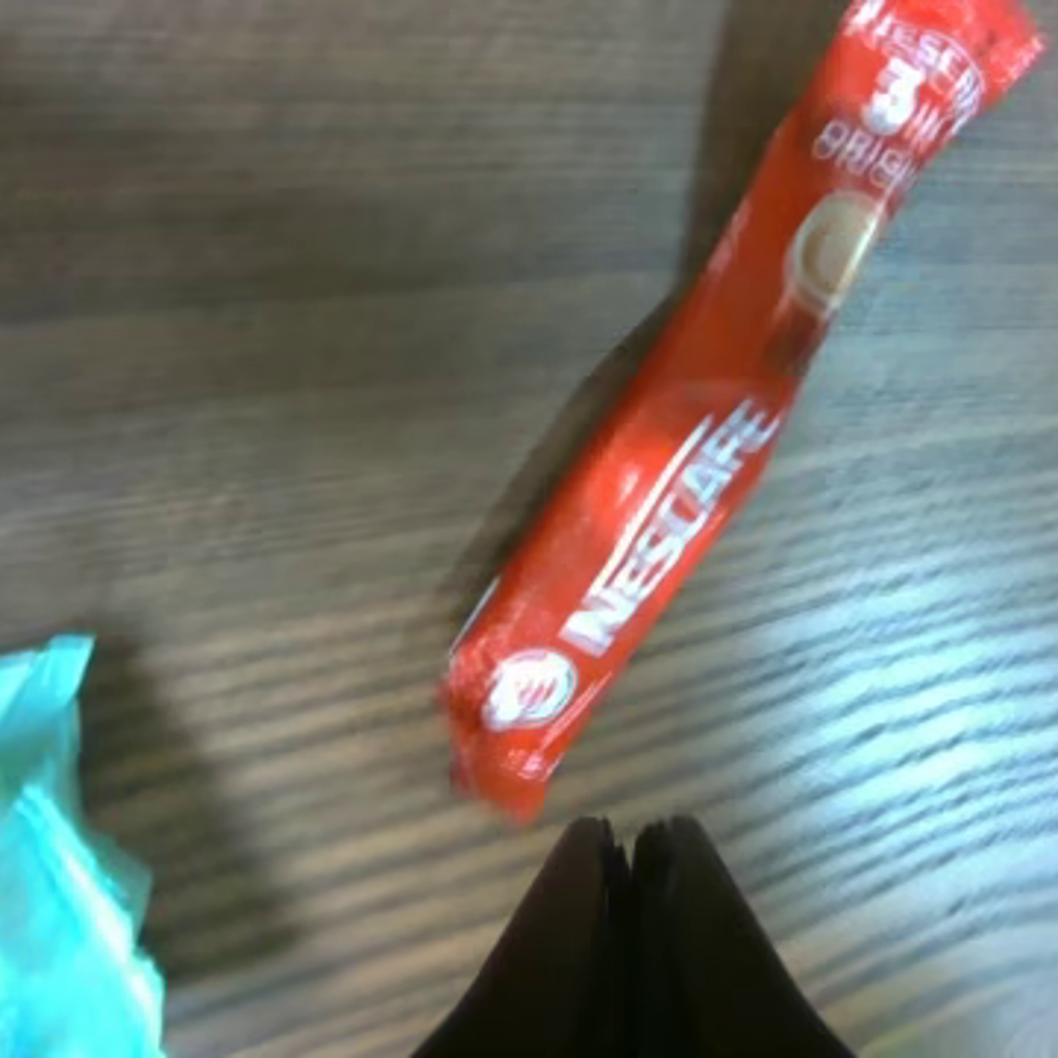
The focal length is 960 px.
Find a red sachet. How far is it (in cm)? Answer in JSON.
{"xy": [927, 57], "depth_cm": 13.6}
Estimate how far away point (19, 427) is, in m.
0.124
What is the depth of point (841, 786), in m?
0.196
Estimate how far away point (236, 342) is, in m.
0.132
